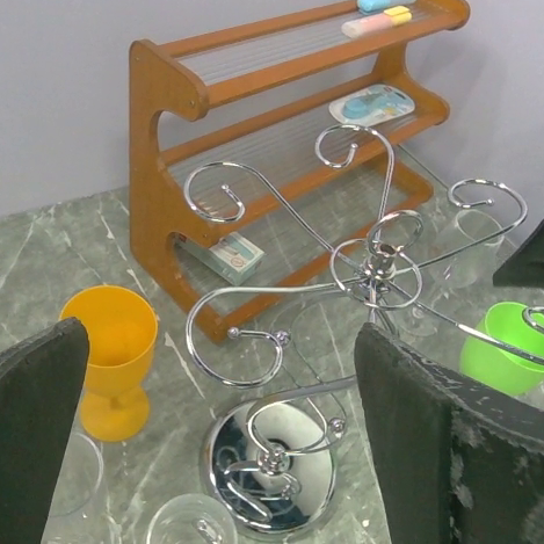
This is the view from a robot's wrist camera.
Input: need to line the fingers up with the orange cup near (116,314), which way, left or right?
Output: left
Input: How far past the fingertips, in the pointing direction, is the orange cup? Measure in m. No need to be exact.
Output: 0.18 m
